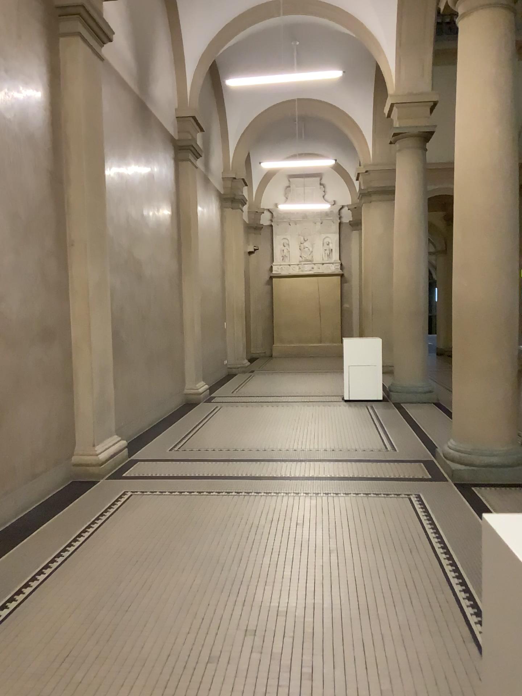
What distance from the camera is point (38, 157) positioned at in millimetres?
4555

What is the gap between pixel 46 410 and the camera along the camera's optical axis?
4832mm

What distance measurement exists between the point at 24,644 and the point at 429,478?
324 centimetres

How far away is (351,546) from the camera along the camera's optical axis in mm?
3564

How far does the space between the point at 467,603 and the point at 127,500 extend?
8.85 feet

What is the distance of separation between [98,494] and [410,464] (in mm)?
2623

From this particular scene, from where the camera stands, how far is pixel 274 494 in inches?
181

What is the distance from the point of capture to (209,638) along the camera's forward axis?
8.54ft

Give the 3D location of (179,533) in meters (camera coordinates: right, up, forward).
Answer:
(-0.55, -1.24, 3.84)

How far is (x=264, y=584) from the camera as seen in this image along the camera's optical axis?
121 inches

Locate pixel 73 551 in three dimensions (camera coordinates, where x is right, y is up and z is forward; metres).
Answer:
(-1.17, -1.28, 3.59)

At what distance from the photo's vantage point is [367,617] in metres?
2.75

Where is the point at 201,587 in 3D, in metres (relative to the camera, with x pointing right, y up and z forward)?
(-0.32, -1.28, 3.07)

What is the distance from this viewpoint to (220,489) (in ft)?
15.6

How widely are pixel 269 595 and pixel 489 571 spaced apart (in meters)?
1.95

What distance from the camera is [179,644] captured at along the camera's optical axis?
257 cm
